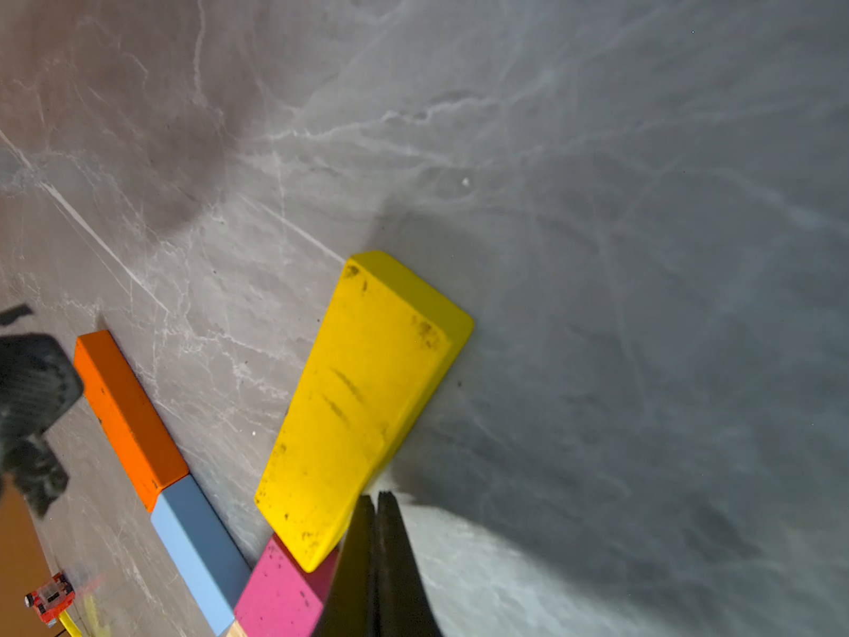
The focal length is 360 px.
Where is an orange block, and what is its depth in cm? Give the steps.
Position in the image: (153, 463)
Opposite edges: (84, 335), (166, 487)
Size in the image = sqrt((166 - 84)^2 + (487 - 335)^2) = 173 px
Actual size ≈ 8.7 cm
Distance from the camera = focal length * actual size / size in the image = 360 * 8.7 / 173 = 18.1 cm
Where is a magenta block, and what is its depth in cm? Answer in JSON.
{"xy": [284, 595], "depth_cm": 12.2}
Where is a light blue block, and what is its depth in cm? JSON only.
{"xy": [210, 562], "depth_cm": 15.4}
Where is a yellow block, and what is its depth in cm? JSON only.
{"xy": [394, 333], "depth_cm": 7.5}
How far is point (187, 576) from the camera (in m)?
0.164
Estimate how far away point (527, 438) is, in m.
0.080
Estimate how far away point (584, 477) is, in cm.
7.5
